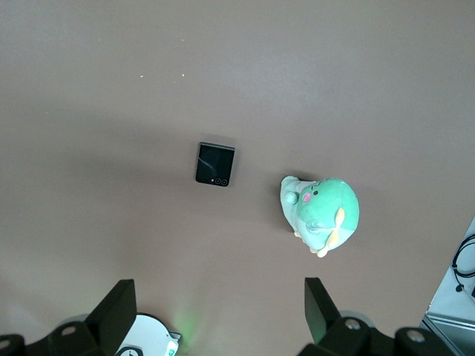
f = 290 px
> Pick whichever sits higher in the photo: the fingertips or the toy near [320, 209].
the toy near [320, 209]
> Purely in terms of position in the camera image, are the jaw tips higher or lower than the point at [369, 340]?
higher
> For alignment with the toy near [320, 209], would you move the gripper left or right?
right
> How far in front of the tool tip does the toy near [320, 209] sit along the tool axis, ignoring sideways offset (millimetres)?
289 millimeters
